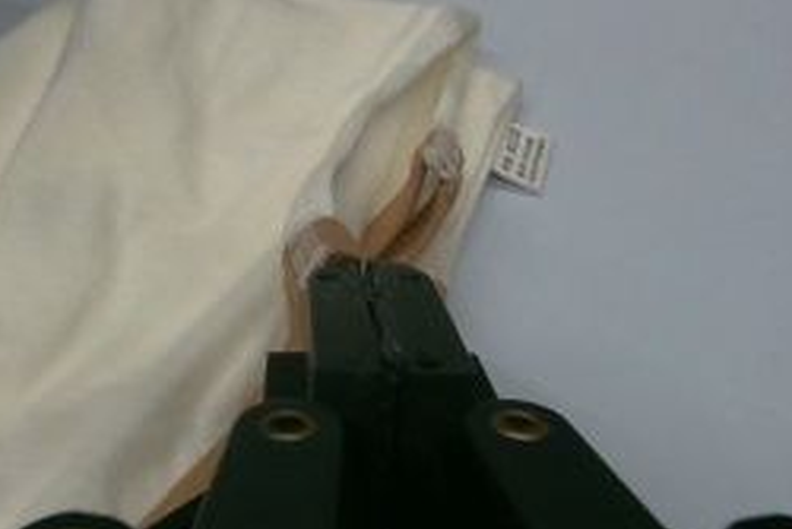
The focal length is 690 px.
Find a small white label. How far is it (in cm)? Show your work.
Location: (524, 159)
Edge pixels: (499, 145), (546, 164)
Span in pixels = √((546 - 499)² + (164 - 145)²) = 51 px
Real span ≈ 1.3 cm
Distance = focal length · real span / span in pixels = 690 · 1.3 / 51 = 17.6 cm
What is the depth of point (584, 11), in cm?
20.6
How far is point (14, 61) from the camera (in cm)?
18.0
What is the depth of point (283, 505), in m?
0.06
